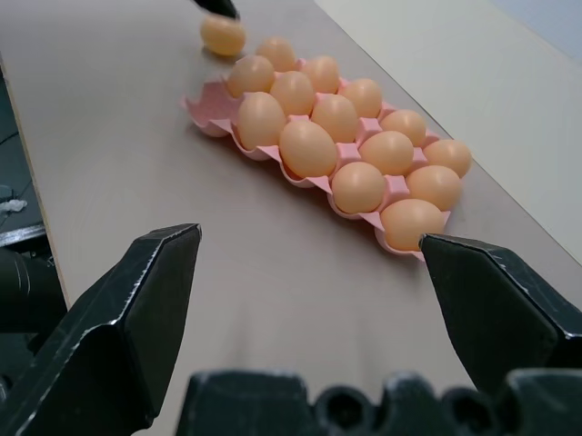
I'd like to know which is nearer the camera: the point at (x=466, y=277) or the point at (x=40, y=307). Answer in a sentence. Of the point at (x=466, y=277) and the point at (x=40, y=307), the shallower in depth is the point at (x=466, y=277).
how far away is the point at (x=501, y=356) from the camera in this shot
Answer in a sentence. Along the camera's viewing axis, the point at (x=501, y=356) is 2.7 inches out.
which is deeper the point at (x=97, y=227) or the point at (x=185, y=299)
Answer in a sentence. Between the point at (x=97, y=227) and the point at (x=185, y=299), the more distant from the lens is the point at (x=97, y=227).
